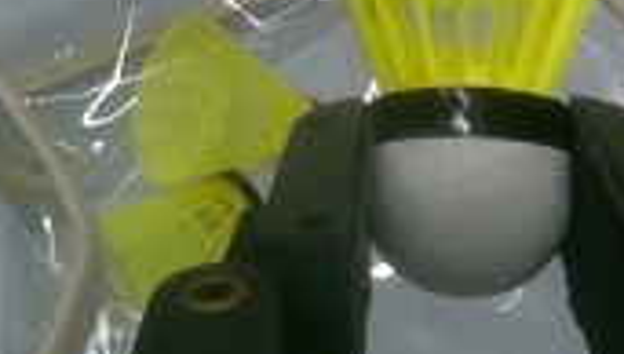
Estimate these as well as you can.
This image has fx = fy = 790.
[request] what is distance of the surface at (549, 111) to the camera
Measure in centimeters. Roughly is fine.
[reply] 10 centimeters
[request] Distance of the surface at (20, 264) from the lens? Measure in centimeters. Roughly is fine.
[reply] 33 centimeters
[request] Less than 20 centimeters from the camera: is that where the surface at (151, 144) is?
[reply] Nope
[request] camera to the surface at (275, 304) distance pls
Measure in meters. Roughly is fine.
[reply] 0.07 meters
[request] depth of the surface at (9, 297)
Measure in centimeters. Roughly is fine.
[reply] 33 centimeters
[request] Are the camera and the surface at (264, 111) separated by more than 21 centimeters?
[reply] Yep
